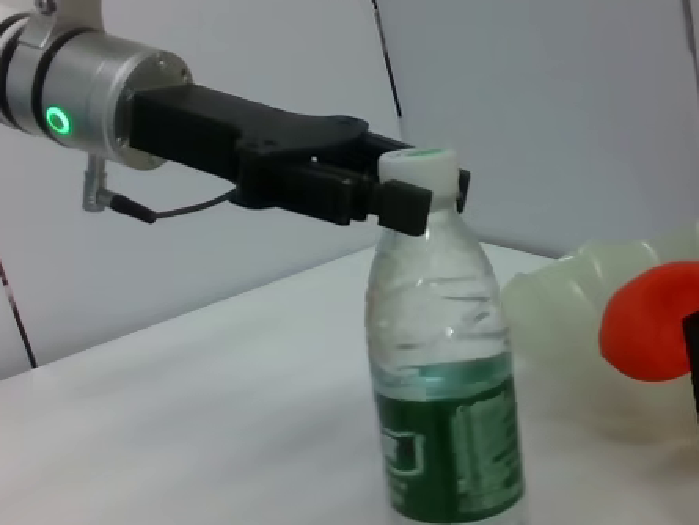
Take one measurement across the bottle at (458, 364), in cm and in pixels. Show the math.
Actual size ≈ 5.7 cm
Edge pixels: (373, 376), (510, 358)
Apparent size = √((510 - 373)² + (376 - 358)²) = 138 px
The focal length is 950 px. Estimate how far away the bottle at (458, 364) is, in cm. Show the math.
Depth = focal length · actual size / apparent size = 950 · 5.7 / 138 = 39.2 cm
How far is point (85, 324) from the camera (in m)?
0.87
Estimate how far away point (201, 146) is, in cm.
39.2
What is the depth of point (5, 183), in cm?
82.0
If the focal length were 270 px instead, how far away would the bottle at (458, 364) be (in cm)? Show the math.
Depth = focal length · actual size / apparent size = 270 · 5.7 / 138 = 11.2 cm
